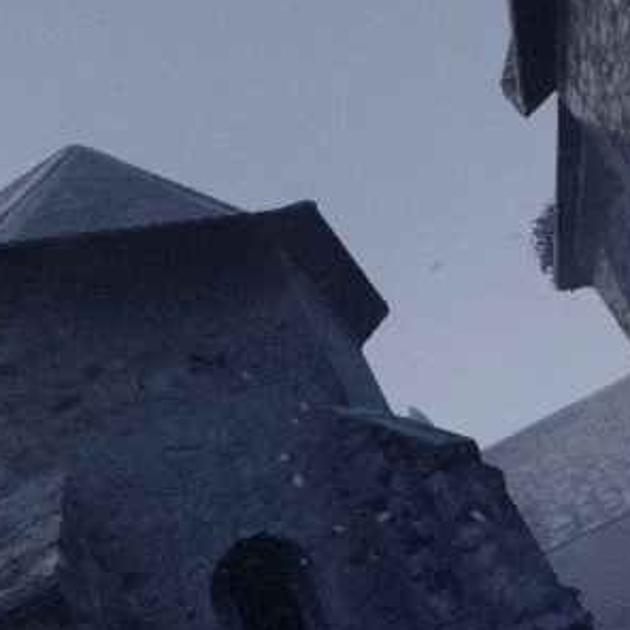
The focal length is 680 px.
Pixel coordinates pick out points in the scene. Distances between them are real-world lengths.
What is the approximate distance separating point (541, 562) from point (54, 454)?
248 inches

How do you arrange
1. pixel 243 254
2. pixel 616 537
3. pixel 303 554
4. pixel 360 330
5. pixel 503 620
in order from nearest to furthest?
pixel 503 620
pixel 303 554
pixel 243 254
pixel 360 330
pixel 616 537

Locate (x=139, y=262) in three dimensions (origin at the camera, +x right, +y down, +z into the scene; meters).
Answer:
(-1.86, -0.50, 7.54)

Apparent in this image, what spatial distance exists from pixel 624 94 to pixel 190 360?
15.2 feet

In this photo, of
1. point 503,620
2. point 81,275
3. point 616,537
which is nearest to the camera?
point 503,620

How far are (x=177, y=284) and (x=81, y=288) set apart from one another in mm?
973

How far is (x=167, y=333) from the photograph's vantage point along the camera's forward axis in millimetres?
7167

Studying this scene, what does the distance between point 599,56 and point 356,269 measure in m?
4.28

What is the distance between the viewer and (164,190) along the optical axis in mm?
9543

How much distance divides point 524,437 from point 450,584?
31.8 metres

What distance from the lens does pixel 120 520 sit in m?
5.94

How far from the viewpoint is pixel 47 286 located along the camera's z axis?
7088 millimetres

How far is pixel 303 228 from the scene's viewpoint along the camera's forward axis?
27.0ft

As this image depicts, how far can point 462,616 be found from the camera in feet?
19.0

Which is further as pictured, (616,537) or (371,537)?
(616,537)

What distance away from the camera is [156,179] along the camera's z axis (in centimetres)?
999

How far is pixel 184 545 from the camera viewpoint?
19.6 ft

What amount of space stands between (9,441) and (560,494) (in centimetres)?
2918

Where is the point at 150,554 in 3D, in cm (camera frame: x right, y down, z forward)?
(-144, 213, 584)

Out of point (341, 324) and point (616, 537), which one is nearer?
point (341, 324)

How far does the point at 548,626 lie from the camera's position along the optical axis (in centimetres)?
534

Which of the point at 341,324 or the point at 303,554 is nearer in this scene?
the point at 303,554

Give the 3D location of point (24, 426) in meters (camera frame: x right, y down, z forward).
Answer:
(-2.60, 1.04, 6.19)
